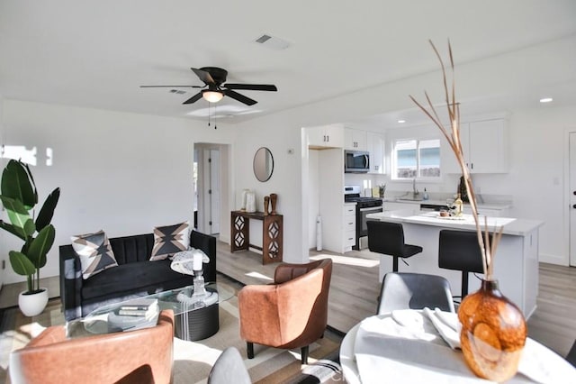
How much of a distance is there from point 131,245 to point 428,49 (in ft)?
12.6

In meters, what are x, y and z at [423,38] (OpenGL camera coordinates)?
(1.06, 1.20, -2.45)

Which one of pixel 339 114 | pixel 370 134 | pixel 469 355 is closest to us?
pixel 469 355

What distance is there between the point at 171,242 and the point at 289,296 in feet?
7.12

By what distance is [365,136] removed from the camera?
643 cm

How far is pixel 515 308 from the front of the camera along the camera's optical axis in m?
1.06

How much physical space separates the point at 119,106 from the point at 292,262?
3.59 m

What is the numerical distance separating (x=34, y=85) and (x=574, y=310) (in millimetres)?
6385

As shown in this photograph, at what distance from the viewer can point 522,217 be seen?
521 cm

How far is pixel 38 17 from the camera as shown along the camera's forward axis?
2104mm

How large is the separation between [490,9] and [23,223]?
450 cm

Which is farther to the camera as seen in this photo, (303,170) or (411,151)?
(411,151)

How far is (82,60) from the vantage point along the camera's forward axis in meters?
2.88

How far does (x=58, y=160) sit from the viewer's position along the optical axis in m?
4.55

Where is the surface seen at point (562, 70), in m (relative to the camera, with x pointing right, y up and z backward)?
(2.20, 0.97, -2.51)

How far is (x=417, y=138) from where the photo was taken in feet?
21.1

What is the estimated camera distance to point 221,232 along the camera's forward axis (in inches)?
275

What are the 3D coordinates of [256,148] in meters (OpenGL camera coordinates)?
(-0.58, 0.81, -5.83)

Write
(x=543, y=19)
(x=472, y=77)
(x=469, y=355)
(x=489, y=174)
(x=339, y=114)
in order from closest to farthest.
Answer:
1. (x=469, y=355)
2. (x=543, y=19)
3. (x=472, y=77)
4. (x=339, y=114)
5. (x=489, y=174)

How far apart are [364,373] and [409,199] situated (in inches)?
218

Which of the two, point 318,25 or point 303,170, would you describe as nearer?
point 318,25

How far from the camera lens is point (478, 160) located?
5.39 metres
